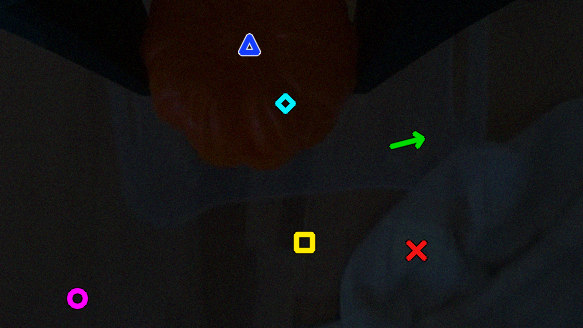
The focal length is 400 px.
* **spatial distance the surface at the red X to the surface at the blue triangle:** 24.2 centimetres.
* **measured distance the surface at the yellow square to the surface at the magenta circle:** 17.8 centimetres.
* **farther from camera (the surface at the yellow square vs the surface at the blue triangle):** The surface at the yellow square.
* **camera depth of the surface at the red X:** 28.9 centimetres.
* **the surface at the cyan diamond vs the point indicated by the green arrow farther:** The point indicated by the green arrow.
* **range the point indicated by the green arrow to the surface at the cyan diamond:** 23.8 centimetres.
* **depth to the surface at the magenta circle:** 30.4 centimetres.
